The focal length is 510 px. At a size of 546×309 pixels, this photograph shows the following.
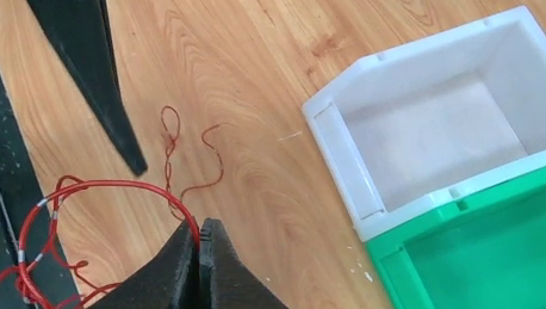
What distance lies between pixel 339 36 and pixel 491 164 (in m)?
0.174

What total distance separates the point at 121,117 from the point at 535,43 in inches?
13.72

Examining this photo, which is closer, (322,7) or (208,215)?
(208,215)

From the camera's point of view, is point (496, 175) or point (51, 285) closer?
point (496, 175)

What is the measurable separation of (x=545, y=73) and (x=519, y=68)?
0.089ft

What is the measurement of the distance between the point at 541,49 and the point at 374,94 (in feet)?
0.406

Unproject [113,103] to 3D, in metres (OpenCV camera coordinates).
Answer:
(-0.051, -0.016, 0.160)

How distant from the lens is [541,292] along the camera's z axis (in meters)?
0.412

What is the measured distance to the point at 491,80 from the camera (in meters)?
0.463

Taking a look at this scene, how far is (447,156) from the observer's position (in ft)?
1.473

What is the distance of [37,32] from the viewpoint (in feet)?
1.539

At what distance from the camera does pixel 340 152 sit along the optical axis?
0.402 metres

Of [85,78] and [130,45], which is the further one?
[130,45]

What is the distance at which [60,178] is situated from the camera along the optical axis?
420 mm

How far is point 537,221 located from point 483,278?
6.7 centimetres

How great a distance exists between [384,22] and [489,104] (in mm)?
120

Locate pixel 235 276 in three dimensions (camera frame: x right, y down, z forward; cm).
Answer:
(-0.7, 2.3, 9.7)

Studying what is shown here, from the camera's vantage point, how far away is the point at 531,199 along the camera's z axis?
43.7 centimetres

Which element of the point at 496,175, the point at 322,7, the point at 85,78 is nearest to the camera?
the point at 85,78

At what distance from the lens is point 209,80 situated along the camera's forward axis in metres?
0.462

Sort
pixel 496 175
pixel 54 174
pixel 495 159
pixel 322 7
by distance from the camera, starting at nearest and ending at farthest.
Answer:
pixel 496 175 → pixel 54 174 → pixel 495 159 → pixel 322 7

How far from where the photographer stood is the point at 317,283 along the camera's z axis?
405 mm

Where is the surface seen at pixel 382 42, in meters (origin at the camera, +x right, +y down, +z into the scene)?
(0.099, -0.104, 0.487)
